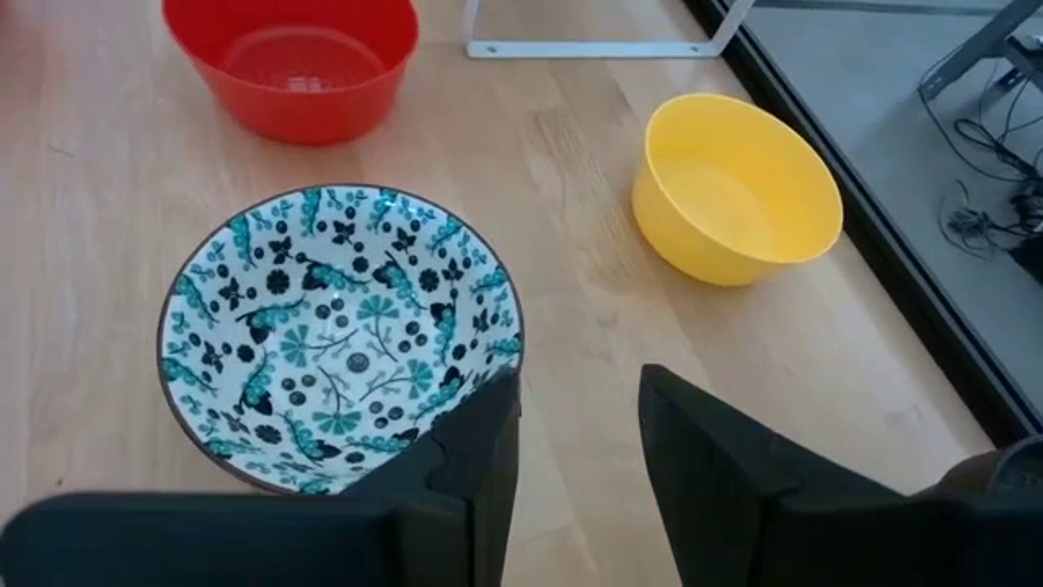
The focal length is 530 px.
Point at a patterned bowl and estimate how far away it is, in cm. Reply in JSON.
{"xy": [339, 339], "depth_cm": 22.5}
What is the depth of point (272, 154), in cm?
27.3
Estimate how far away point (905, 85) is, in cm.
223.0
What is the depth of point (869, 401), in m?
0.29
